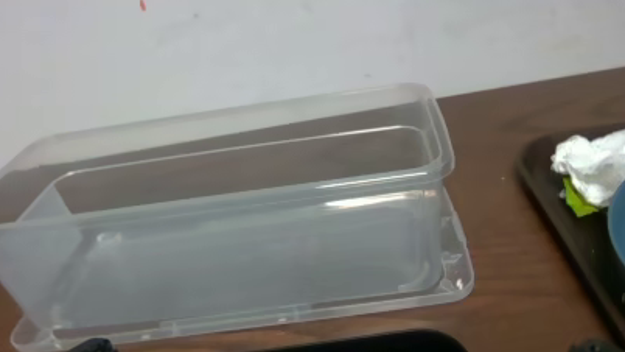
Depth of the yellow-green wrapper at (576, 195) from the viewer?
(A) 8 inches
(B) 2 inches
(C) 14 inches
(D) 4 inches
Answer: C
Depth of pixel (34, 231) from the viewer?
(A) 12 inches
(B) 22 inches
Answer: A
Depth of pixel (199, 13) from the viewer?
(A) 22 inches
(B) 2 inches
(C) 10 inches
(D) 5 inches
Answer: A
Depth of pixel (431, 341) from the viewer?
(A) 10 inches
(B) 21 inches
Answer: A
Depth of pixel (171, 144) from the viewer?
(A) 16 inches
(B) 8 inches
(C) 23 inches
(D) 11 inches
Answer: A
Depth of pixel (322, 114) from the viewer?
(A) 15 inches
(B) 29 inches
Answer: A
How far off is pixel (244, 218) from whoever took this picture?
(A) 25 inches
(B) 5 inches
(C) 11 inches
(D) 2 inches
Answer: C
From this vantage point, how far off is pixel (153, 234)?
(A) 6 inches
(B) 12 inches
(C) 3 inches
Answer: B
